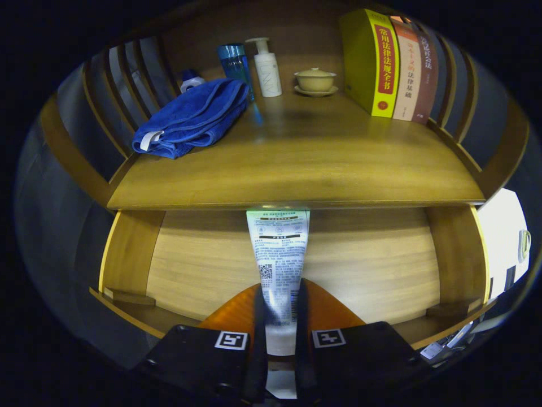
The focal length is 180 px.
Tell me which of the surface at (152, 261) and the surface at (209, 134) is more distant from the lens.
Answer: The more distant is the surface at (152, 261).
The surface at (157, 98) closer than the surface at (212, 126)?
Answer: no
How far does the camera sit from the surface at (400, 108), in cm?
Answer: I'd say 20.6 cm.
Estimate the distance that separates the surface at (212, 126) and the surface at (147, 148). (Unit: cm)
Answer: That's roughly 10.3 cm.
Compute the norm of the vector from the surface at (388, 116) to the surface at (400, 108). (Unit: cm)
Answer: The distance is about 3.0 cm.
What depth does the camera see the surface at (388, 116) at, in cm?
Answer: I'd say 22.7 cm.
